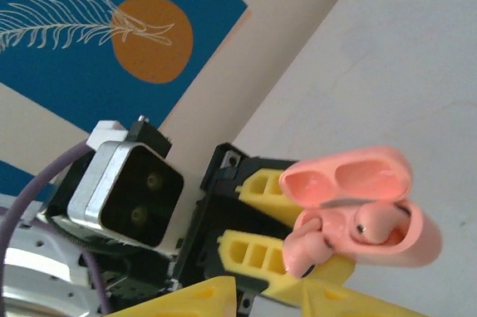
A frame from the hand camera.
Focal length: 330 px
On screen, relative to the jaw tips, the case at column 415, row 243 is higher.
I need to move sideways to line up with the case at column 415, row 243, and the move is 5.0 cm to the right.
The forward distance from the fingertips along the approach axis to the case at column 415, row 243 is 2.0 cm.
